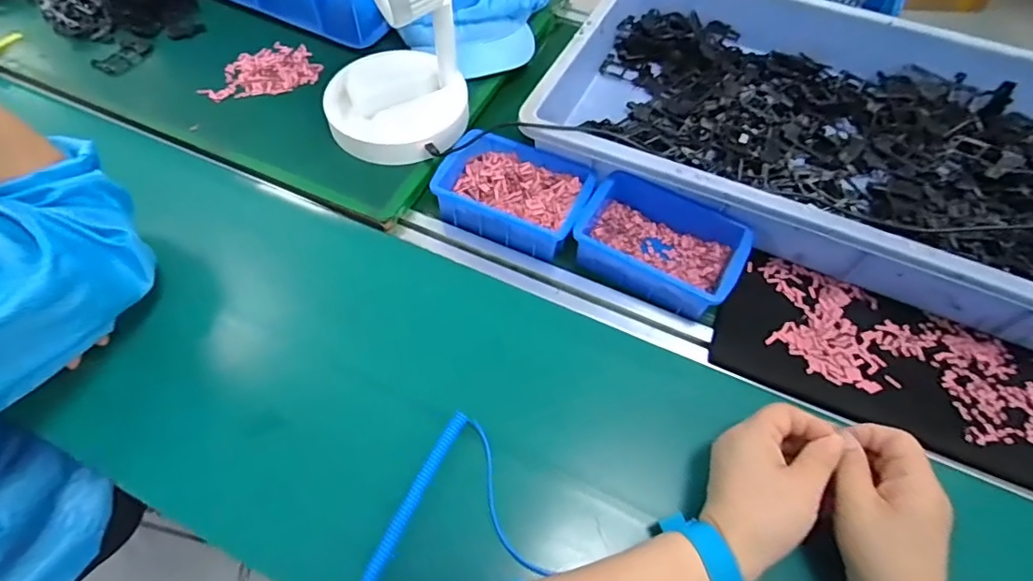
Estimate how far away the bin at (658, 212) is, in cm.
51.6
